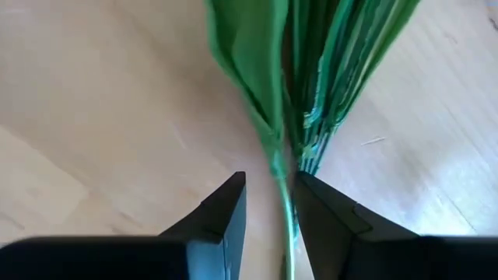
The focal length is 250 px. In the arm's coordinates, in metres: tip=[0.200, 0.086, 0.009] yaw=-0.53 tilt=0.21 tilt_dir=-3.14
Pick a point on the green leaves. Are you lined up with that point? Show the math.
Green leaves: pixel (327, 54)
Going straight down, the gripper lands at: (274, 169)
Error right in the picture ≈ 0.017 m
Error up in the picture ≈ 0.052 m
Picture right, in the arm's axes = (cos(yaw), sin(yaw)) = (cos(-0.53), sin(-0.53)) = (0.863, -0.506)
Picture up, in the arm's axes = (-sin(yaw), cos(yaw)) = (0.506, 0.863)
Move = error right × picture right + error up × picture up = 0.017 × (0.863, -0.506) + 0.052 × (0.506, 0.863) = (0.041, 0.036) m
Goal = tip + move = (0.200, 0.086) + (0.041, 0.036) = (0.241, 0.122) m
Distance to move = √(0.041² + 0.036²) = 0.055 m
Lined up (within 0.02 m)? 0.055 ≥ 0.02, so no
